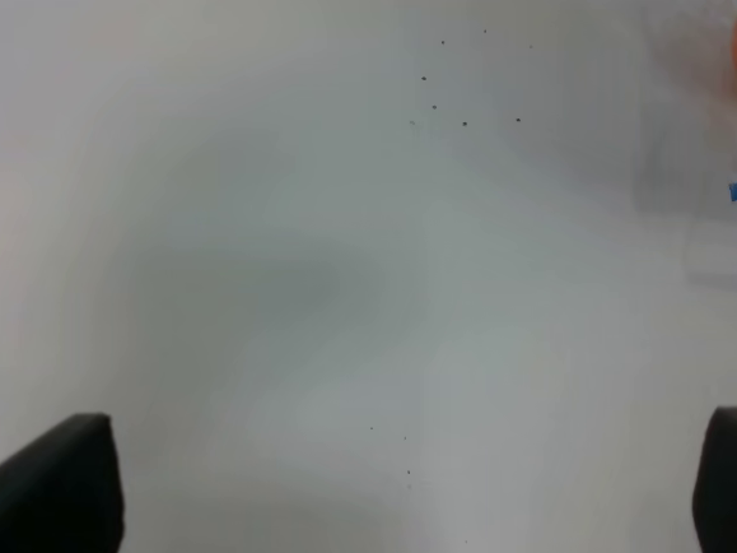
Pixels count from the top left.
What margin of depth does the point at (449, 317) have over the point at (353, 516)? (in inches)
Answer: 2 inches
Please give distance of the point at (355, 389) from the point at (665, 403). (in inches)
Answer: 6 inches
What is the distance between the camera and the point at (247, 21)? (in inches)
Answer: 21 inches
